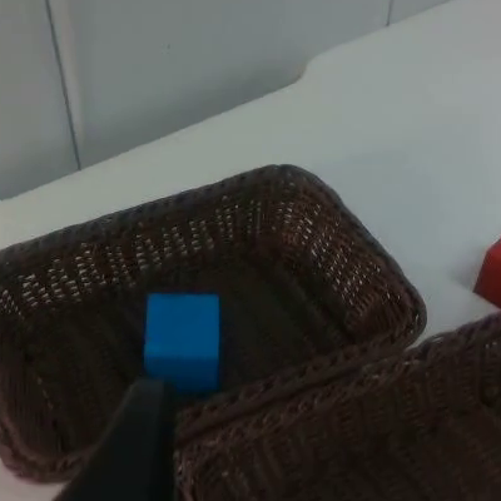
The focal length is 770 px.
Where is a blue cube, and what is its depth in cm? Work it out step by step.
Pixel: (183, 340)
Edges: (182, 293), (182, 392)
Apparent size = 392 - 293 = 99 px
Real size ~ 6.7 cm
Depth = focal length * real size / apparent size = 770 * 6.7 / 99 = 52.1 cm
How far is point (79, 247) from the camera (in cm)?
57.6
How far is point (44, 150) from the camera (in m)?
0.735
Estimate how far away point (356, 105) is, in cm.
79.3
